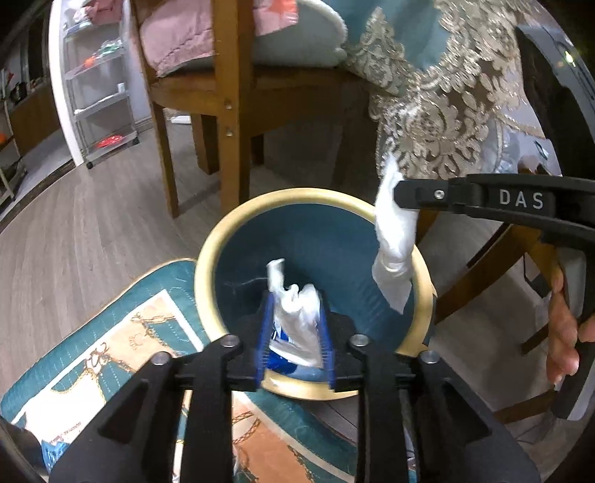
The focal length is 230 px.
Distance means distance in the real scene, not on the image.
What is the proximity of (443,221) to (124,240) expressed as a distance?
3.527 ft

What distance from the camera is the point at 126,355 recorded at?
0.558ft

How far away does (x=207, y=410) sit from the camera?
48mm

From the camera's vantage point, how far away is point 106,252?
1.670ft

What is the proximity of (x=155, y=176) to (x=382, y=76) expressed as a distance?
0.838 metres

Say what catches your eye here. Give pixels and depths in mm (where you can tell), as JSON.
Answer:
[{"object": "crumpled tissue", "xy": [298, 316]}, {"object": "bin", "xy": [208, 268], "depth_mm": 221}, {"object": "rug", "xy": [112, 346], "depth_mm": 171}]

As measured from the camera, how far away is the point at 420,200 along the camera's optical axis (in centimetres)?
12.4

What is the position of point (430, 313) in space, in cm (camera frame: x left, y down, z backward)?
(-14.2, 7.4, -20.2)

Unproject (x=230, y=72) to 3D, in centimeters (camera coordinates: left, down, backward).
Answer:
(7.2, -19.1, -19.7)

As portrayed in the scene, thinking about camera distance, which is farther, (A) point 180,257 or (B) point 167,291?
(A) point 180,257

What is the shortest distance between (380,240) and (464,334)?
0.533 meters

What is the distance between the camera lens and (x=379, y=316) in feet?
1.047

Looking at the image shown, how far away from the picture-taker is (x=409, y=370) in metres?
0.067

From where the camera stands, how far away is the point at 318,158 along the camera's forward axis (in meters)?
0.899

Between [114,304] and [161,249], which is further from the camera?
[161,249]

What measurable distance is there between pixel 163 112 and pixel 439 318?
746 millimetres

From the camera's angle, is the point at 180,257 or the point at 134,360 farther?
the point at 180,257

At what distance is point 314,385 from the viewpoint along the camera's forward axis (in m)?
0.157
